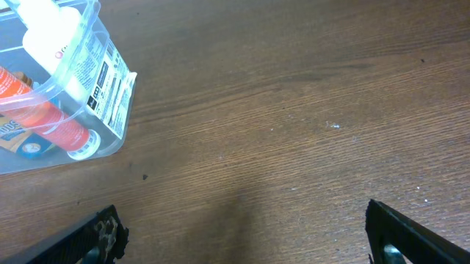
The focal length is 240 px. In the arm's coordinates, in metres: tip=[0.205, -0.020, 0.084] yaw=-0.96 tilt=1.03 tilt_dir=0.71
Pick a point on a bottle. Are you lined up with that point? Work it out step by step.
Bottle: at (41, 117)
Spot straight below the gripper: (254, 251)
Offset right in the image ≈ -0.153 m
Offset up in the image ≈ 0.084 m
Image right, in the arm's axes = (cos(yaw), sin(yaw)) = (cos(-0.96), sin(-0.96)) = (0.574, -0.819)
Image up, in the arm's axes = (-sin(yaw), cos(yaw)) = (0.819, 0.574)
Move = offset right × image right + offset up × image up = -0.153 × (0.574, -0.819) + 0.084 × (0.819, 0.574) = (-0.019, 0.174) m
Goal = tip + move = (0.205, -0.020) + (-0.019, 0.174) = (0.186, 0.154) m
Distance to move = √((-0.019)² + 0.174²) = 0.175 m
Lined up (within 0.02 m)? 0.175 ≥ 0.02, so no
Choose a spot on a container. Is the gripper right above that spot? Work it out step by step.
Container: at (100, 112)
Spot straight below the gripper: (254, 251)
Offset right in the image ≈ -0.127 m
Offset up in the image ≈ 0.105 m
Image right, in the arm's axes = (cos(yaw), sin(yaw)) = (cos(-0.96), sin(-0.96)) = (0.574, -0.819)
Image up, in the arm's axes = (-sin(yaw), cos(yaw)) = (0.819, 0.574)
Move = offset right × image right + offset up × image up = -0.127 × (0.574, -0.819) + 0.105 × (0.819, 0.574) = (0.013, 0.164) m
Goal = tip + move = (0.205, -0.020) + (0.013, 0.164) = (0.218, 0.144) m
Distance to move = √(0.013² + 0.164²) = 0.165 m
Lined up (within 0.02 m)? 0.165 ≥ 0.02, so no
